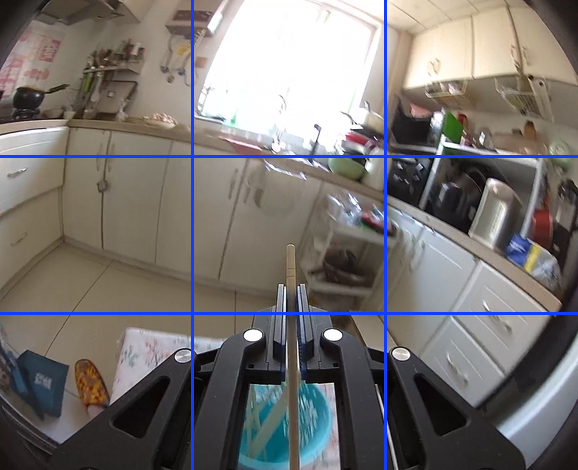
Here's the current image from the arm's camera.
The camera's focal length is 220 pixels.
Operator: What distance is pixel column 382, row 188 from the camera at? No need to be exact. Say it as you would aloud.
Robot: one hundred fifteen centimetres
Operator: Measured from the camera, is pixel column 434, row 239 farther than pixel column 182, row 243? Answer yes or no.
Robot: no
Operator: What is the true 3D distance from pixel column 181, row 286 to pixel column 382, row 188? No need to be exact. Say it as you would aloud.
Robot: one hundred twenty-four centimetres
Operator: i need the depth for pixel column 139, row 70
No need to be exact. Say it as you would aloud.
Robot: ninety-nine centimetres
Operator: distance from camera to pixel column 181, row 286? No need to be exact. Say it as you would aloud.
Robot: one hundred nine centimetres
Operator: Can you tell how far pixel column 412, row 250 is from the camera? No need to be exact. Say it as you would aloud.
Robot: eighty-six centimetres
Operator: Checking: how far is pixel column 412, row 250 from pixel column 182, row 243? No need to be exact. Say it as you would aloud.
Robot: one hundred nine centimetres
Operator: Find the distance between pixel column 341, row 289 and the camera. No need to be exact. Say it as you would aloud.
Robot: ninety-six centimetres
